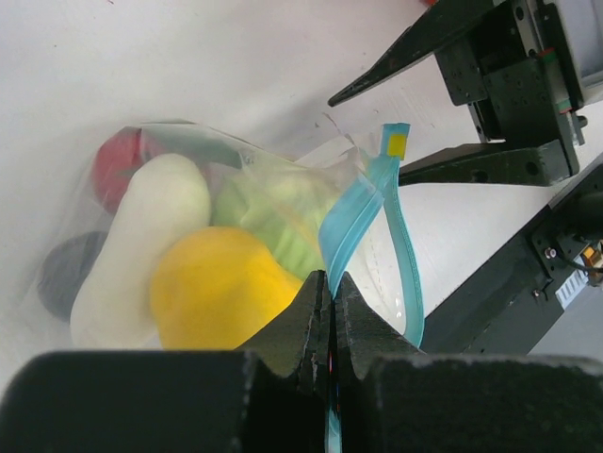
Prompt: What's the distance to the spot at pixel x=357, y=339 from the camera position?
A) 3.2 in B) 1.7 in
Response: A

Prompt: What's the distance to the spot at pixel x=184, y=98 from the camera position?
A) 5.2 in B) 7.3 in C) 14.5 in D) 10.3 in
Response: C

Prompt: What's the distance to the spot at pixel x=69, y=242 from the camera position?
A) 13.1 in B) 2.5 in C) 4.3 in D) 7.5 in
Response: A

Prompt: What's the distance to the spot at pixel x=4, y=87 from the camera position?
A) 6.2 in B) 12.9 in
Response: B

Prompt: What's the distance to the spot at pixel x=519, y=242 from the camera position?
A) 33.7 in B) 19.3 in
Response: B

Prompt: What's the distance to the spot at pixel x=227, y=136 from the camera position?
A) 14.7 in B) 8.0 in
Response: A

